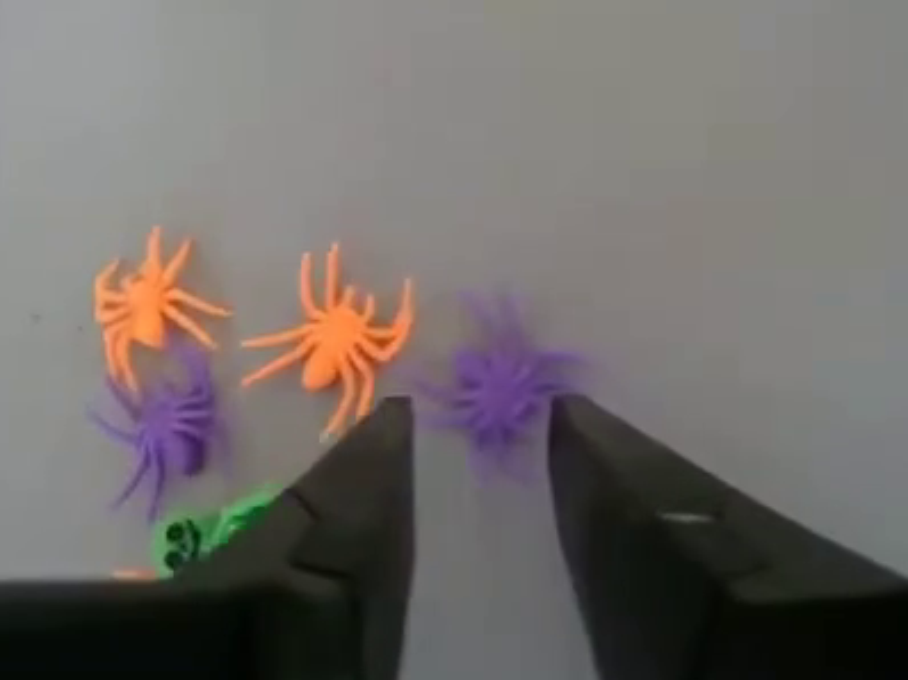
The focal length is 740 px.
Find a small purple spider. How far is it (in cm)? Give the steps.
Pixel: (514, 375)
Edges: (450, 428), (525, 333)
Apparent size = √((525 - 450)² + (428 - 333)²) = 121 px
Physical size ≈ 2.1 cm
Distance = focal length × physical size / apparent size = 740 × 2.1 / 121 = 12.8 cm
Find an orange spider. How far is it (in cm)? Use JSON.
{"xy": [343, 341], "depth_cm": 13.7}
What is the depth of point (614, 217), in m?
0.131
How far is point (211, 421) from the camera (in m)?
0.144
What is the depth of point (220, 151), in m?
0.161
